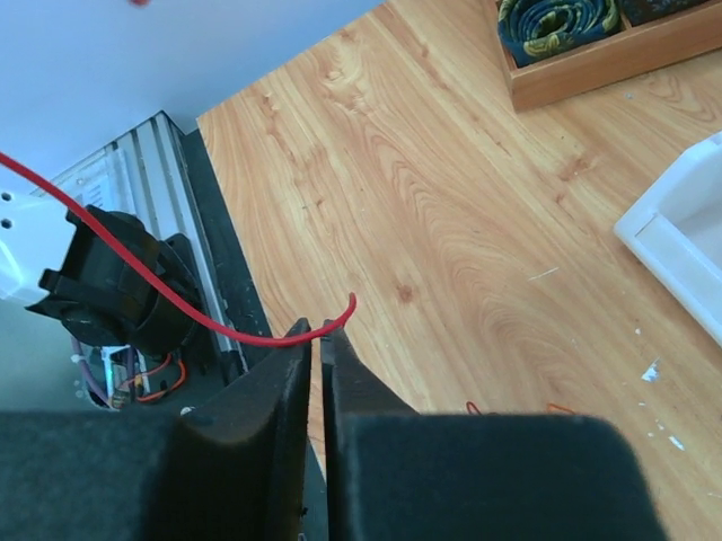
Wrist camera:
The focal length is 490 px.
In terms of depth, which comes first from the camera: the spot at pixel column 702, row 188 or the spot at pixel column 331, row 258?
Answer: The spot at pixel column 702, row 188.
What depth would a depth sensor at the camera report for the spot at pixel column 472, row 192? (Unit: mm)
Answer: ~415 mm.
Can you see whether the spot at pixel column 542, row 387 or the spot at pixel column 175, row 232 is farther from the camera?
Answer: The spot at pixel column 175, row 232.
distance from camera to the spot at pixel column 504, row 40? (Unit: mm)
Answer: ~390 mm.
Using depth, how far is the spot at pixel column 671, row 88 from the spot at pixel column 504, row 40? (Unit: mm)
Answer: ~142 mm.
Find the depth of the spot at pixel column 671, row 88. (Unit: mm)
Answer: ~400 mm.
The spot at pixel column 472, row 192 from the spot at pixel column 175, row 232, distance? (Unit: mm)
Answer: ~302 mm.
